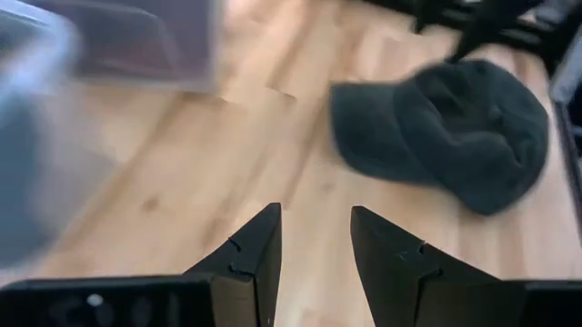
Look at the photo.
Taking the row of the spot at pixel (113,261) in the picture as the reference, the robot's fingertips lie above it.
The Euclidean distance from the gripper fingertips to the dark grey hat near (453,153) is 27.6 centimeters.
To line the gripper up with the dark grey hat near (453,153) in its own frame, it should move 16.7 centimeters right and 4.3 centimeters down.
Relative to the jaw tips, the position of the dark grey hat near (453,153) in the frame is higher.
